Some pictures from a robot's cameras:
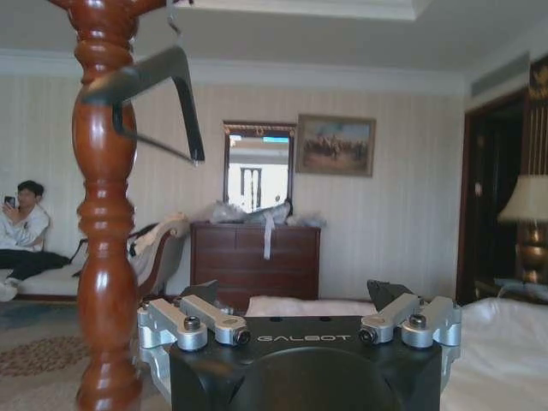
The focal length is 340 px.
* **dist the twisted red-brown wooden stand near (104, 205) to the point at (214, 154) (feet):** 10
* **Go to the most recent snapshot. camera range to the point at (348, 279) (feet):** 12
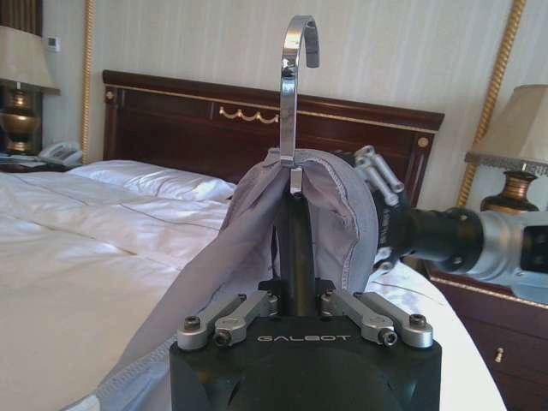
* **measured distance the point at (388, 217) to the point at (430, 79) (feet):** 5
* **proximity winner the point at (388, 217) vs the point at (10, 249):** point at (388, 217)
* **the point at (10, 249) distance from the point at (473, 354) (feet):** 4
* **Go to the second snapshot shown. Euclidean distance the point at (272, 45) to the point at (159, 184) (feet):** 3
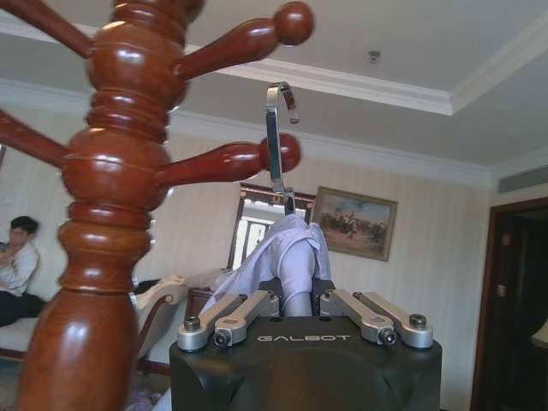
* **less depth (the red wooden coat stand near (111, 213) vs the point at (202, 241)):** red wooden coat stand near (111, 213)
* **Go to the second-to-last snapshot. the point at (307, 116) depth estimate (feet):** 6
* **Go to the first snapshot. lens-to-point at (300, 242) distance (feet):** 10
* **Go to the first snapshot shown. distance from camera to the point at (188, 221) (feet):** 10
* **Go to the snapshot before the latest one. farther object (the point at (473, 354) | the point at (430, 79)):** point at (430, 79)
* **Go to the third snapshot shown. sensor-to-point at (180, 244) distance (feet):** 11
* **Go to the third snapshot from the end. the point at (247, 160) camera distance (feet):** 11
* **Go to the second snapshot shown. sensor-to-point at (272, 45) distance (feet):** 6
